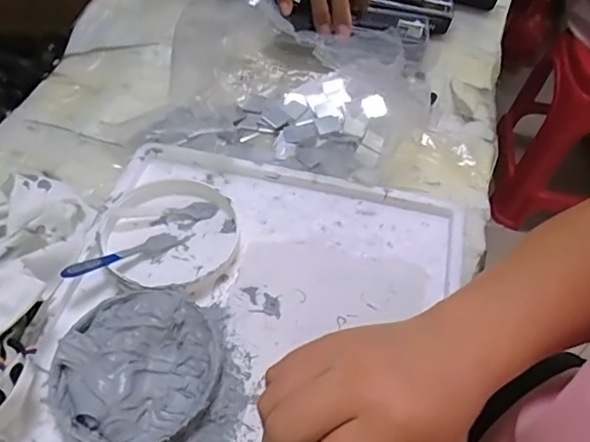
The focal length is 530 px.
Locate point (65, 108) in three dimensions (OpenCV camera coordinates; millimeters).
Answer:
(-217, -106, 510)

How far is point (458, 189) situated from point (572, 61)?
0.726 metres

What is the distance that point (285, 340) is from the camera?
1.173ft

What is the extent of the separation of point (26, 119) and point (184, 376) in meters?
0.307

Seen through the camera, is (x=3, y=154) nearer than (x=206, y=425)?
No

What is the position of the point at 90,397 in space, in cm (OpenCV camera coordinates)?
(-12.0, 10.3, 31.8)

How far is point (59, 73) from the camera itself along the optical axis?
545 mm

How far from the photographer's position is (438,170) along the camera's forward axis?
0.476 metres

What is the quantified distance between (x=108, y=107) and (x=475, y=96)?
35.7 centimetres

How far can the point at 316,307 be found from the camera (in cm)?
37.3

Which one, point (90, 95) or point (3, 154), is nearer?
point (3, 154)

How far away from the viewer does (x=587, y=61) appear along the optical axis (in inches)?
38.82

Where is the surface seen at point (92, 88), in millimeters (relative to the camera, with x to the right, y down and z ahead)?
(-198, -131, 528)

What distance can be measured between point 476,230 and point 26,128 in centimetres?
41.3

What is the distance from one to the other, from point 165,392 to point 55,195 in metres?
0.180

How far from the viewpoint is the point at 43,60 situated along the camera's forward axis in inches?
39.42

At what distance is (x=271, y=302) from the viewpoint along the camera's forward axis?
14.68 inches

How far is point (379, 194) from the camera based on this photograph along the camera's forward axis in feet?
1.410

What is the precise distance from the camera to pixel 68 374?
33.3 centimetres

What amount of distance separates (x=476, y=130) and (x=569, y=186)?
3.627 feet

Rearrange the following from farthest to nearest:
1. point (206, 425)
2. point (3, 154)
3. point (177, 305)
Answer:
point (3, 154) → point (177, 305) → point (206, 425)

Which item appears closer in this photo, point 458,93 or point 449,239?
point 449,239

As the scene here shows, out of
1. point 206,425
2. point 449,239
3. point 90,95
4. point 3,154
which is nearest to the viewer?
point 206,425
